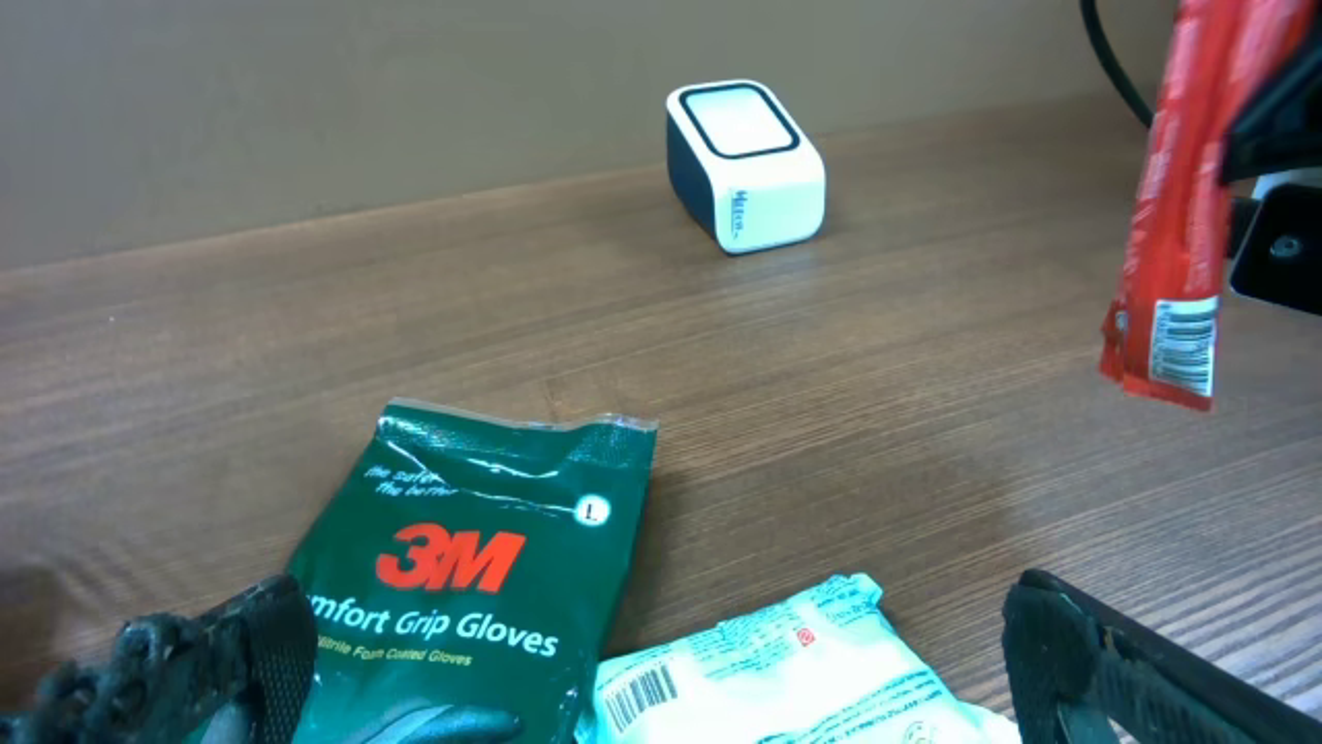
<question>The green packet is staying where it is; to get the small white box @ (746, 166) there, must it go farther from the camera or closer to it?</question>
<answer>Closer</answer>
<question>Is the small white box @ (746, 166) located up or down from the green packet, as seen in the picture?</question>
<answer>Up</answer>
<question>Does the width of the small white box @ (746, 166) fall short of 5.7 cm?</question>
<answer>No</answer>
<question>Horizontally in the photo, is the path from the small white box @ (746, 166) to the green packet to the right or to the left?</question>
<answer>Left</answer>
